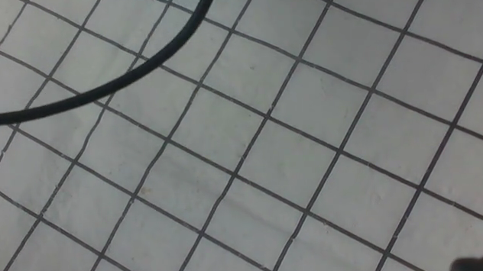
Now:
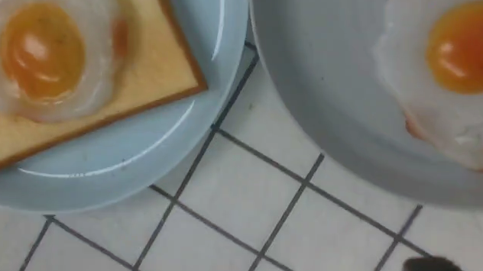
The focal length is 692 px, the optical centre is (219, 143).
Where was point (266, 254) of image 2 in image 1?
[334, 3]
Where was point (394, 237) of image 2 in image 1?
out of view
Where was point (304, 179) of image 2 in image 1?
out of view
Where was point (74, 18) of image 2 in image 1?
out of view
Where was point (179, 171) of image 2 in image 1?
out of view
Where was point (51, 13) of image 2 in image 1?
out of view
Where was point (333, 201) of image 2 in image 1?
out of view
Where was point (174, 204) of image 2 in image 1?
out of view
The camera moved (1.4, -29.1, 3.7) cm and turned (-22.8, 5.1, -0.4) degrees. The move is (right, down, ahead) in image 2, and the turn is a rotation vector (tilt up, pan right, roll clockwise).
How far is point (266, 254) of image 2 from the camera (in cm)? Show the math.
Same point in image 1: (334, 3)
Lens distortion: small
Corrected for the turn = (334, 3) rotated by (22.8, -5.1, 0.4) degrees = (288, -323)
Parallax in y = -323 - 254 = -577 px
Pixels from centre = -323 - 143 = -466 px
Depth = (focal length * move down - pixels from centre * move ahead) / parallax = (692 * (-29.1) - (-466) * 3.7) / (-577) = (-20137.2 - (-1724.2)) / (-577) = -18413 / (-577) = 31.9 cm
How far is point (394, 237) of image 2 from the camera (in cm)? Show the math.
Same point in image 1: out of view, so can't triangulate
Estimated depth: about 30.8 cm
